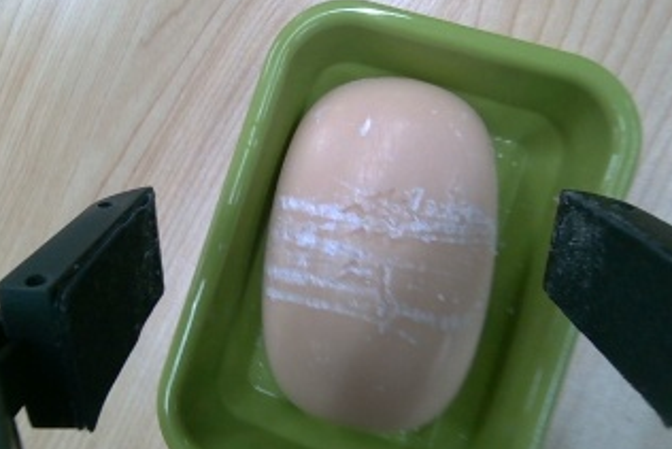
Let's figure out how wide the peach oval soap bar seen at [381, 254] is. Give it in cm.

5.8 cm

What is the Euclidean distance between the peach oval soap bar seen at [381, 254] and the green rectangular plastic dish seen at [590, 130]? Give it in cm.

6.3 cm

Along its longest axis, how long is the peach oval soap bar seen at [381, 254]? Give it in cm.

9.3 cm

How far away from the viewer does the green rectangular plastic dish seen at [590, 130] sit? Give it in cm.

11.8 cm

